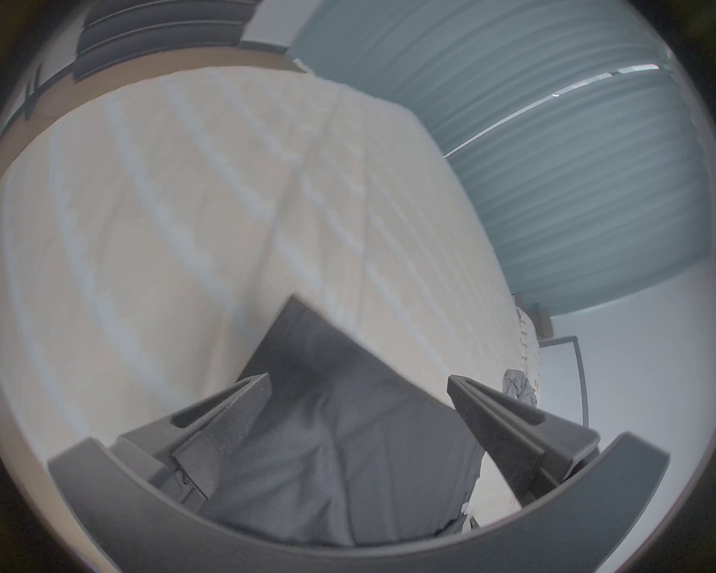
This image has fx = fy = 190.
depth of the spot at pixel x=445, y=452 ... 24.8 centimeters
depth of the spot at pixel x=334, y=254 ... 21.1 centimeters
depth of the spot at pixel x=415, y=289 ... 29.9 centimeters
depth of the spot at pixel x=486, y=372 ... 45.3 centimeters
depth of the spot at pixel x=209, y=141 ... 14.3 centimeters
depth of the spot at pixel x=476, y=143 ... 95.8 centimeters
